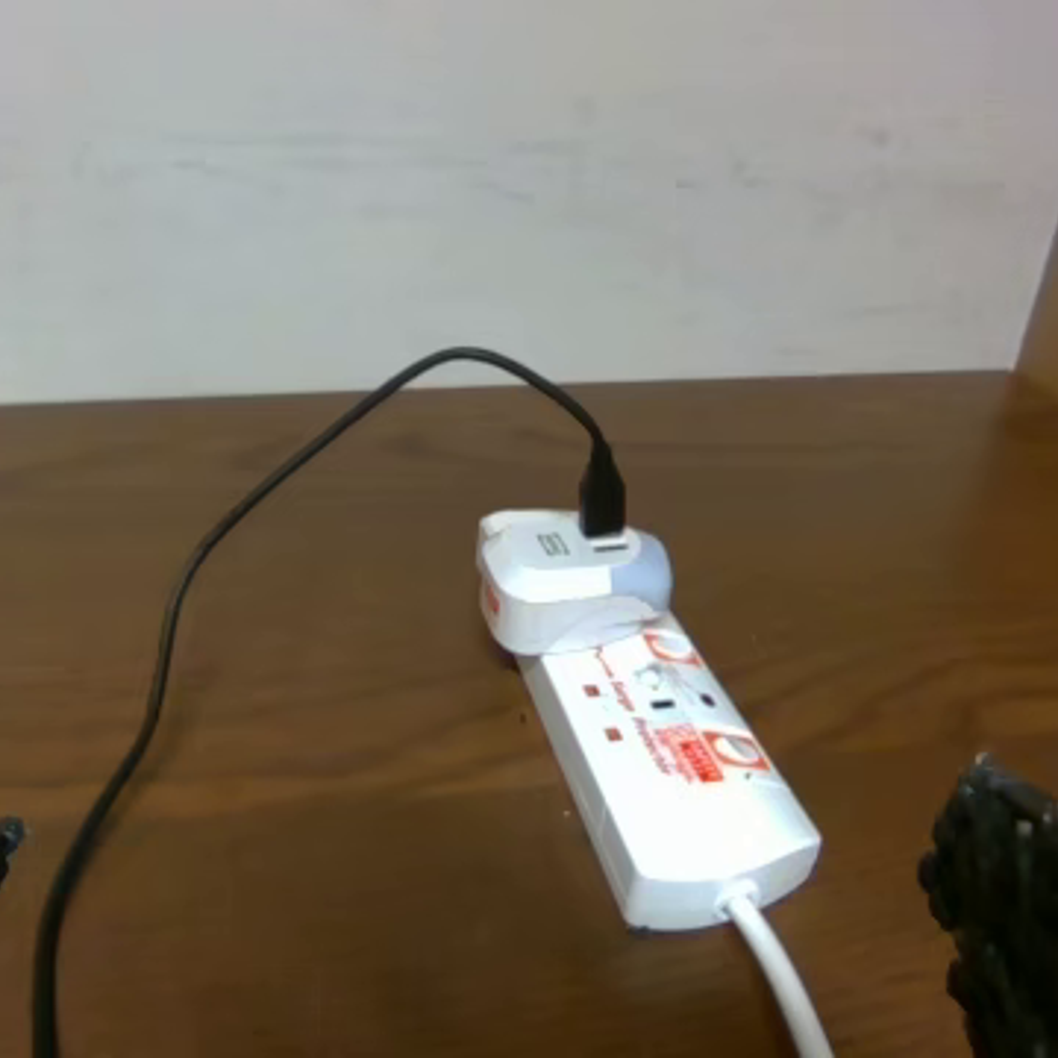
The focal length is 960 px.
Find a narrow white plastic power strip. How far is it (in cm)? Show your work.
Position in the image: (706, 836)
Edge pixels: (608, 883), (798, 803)
Apparent size = √((798 − 608)² + (883 − 803)²) = 206 px
Physical size ≈ 6.7 cm
Distance = focal length × physical size / apparent size = 960 × 6.7 / 206 = 31.2 cm
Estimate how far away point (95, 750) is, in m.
0.34
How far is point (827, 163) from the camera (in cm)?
60.9
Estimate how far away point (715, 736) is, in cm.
32.2
